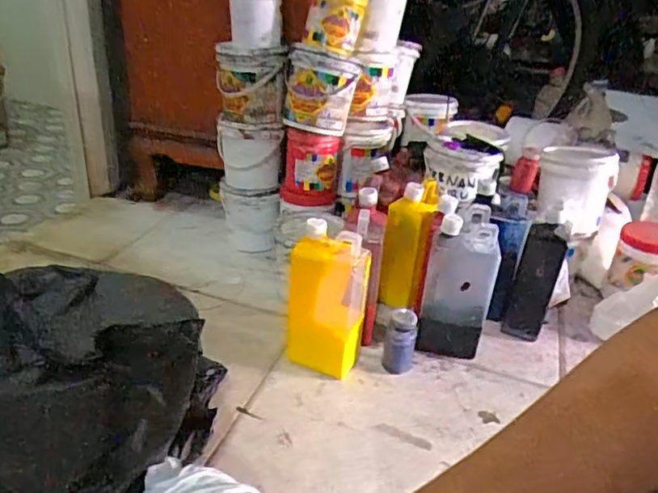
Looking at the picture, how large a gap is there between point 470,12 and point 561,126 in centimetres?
38.2

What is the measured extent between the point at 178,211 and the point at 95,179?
0.822 feet

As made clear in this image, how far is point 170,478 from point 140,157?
834 mm

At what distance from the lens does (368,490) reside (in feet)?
2.135

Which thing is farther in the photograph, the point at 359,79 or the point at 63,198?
the point at 63,198

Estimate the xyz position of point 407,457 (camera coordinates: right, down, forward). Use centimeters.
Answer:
(9.6, 26.0, 69.5)

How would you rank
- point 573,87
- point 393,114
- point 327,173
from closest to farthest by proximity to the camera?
1. point 327,173
2. point 393,114
3. point 573,87

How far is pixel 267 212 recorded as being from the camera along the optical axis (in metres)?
1.106

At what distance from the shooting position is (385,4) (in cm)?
99.8

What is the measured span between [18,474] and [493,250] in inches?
24.83

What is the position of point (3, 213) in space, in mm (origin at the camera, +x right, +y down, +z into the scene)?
(-812, -82, 1409)

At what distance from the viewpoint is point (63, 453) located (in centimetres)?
54.1

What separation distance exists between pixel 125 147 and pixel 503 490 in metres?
1.114

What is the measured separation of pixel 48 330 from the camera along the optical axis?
512 millimetres

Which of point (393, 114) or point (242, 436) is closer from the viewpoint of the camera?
point (242, 436)

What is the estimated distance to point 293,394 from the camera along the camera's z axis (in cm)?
78.7

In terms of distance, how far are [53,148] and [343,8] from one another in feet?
4.162

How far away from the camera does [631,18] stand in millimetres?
2336

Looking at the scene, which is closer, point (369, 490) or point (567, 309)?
point (369, 490)

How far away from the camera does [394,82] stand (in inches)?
45.10

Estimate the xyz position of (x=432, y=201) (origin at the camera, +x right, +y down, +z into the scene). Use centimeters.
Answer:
(17.0, -7.4, 92.7)

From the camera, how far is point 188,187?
1334mm

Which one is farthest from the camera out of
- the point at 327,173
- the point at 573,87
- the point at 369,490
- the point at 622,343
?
the point at 573,87
